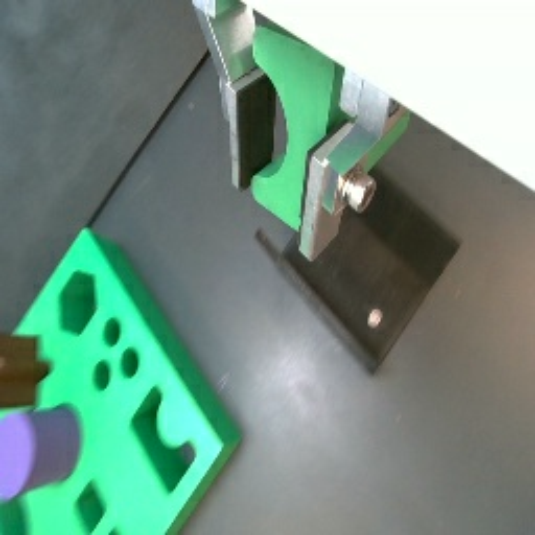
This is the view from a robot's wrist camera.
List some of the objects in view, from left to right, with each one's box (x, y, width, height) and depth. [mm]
1. purple cylinder: [0, 405, 82, 94]; 261 mm
2. black metal bracket: [257, 176, 203, 196]; 297 mm

